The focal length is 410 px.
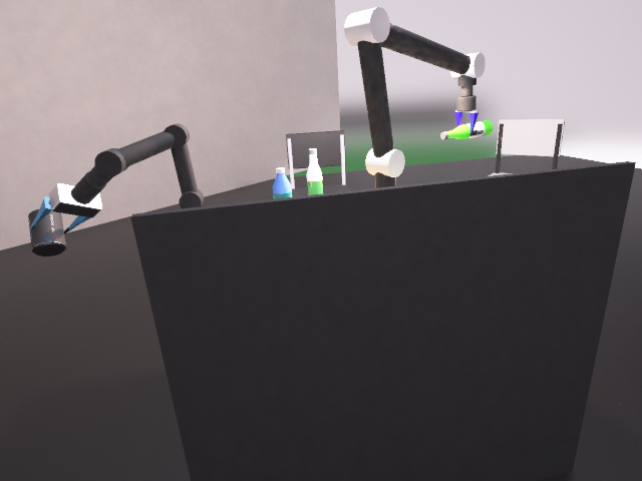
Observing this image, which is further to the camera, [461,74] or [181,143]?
[461,74]

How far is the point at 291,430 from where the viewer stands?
94.3 cm

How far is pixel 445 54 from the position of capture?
141.8 centimetres

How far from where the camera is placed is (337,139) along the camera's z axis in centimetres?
290.5

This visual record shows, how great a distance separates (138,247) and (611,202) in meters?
1.013

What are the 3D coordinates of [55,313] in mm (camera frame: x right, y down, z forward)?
(-1538, 422, 2350)

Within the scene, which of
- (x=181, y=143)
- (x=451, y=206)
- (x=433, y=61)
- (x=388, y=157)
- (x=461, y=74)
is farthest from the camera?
(x=461, y=74)

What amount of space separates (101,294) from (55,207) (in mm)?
1823

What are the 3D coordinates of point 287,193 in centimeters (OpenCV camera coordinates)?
(-11.3, -15.7, 136.2)

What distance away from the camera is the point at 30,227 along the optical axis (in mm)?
1024

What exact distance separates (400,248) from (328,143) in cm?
218.3

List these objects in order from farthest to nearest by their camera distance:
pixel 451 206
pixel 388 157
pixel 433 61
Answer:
1. pixel 433 61
2. pixel 388 157
3. pixel 451 206

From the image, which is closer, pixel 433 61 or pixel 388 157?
pixel 388 157

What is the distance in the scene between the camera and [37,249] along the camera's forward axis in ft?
3.347

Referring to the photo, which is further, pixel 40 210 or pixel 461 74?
pixel 461 74

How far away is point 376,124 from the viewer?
128.2 centimetres

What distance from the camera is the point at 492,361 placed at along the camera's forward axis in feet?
3.293

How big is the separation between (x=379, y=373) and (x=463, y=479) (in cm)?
47.6

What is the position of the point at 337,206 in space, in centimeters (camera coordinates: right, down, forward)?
(3.2, -6.5, 78.9)

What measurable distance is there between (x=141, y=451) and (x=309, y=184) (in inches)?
43.27

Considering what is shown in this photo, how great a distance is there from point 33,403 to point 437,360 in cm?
162.9

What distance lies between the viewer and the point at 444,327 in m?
0.939

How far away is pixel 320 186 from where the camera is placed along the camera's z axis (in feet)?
5.069
